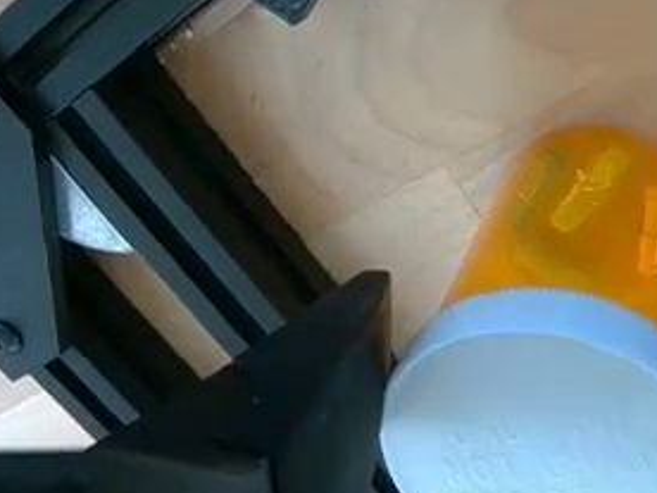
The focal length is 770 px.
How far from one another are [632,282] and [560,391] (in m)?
0.018

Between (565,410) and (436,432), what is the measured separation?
0.055 ft

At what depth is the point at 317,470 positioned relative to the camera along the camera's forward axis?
0.070m

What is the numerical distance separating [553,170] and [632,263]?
3.3cm

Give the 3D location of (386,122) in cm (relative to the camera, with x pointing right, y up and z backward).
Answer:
(1.2, 2.5, -15.6)

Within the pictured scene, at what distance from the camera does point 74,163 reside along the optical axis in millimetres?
166

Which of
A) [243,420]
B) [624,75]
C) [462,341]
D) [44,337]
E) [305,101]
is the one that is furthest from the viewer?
[44,337]

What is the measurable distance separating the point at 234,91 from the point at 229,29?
13 millimetres

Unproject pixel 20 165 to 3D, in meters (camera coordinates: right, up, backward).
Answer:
(-0.060, 0.017, -0.167)

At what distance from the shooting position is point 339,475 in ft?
0.249

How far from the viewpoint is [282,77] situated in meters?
0.160

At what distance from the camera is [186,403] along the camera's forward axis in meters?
0.074

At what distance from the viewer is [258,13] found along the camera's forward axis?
0.154 meters

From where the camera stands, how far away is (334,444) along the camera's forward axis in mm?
75

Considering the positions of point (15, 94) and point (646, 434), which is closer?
point (646, 434)

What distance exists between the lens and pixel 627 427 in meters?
0.088

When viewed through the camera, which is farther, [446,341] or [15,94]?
[15,94]

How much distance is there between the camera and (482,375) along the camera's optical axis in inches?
3.65

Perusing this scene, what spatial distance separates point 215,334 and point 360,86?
0.208 ft

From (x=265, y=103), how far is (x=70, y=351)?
0.079 m

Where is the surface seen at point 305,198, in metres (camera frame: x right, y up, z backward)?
(-0.004, 0.011, -0.174)

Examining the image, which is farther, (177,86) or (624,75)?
(177,86)

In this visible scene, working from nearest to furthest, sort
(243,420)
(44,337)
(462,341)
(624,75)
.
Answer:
(243,420)
(462,341)
(624,75)
(44,337)
